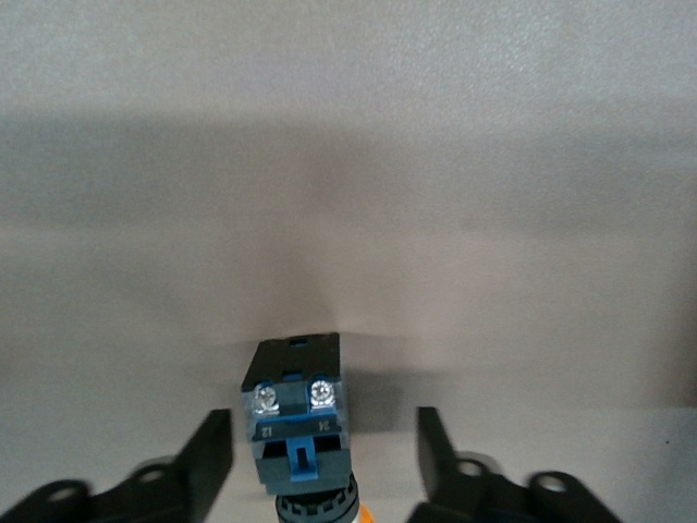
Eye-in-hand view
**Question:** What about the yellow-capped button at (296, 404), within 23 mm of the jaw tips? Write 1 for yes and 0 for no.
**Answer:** 0

